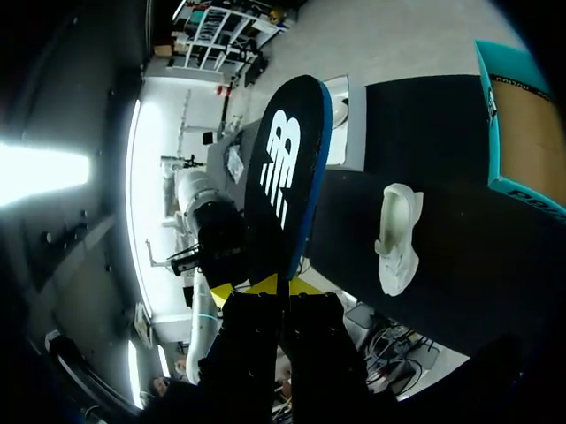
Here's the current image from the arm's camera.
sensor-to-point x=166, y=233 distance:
3.98 m
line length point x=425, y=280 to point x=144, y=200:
4.98 m
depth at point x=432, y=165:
0.35 m
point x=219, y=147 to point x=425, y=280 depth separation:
1.57 m
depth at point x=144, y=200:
3.60 m
